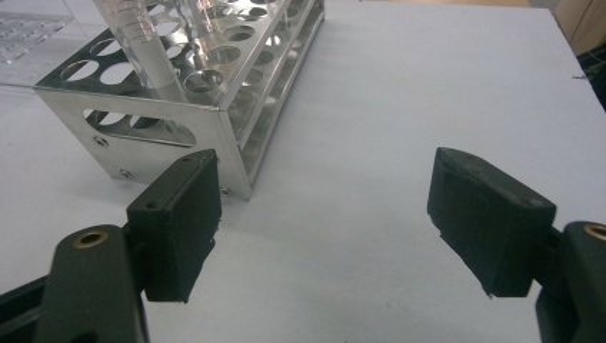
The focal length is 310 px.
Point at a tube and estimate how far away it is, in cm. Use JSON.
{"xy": [143, 49], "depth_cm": 13.5}
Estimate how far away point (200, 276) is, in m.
0.164
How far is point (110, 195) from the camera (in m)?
0.201
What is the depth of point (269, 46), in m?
0.223
